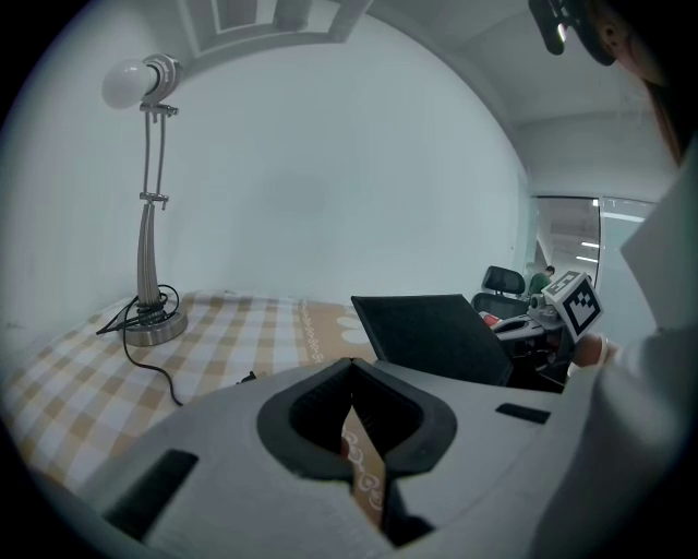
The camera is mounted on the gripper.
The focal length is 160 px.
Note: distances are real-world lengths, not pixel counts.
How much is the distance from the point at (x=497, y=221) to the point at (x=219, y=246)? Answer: Approx. 1.577 m
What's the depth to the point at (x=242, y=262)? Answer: Approx. 0.418 m
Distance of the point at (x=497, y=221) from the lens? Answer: Approx. 0.919 m
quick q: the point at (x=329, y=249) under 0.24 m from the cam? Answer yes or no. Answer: No
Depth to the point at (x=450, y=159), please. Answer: Approx. 0.633 m
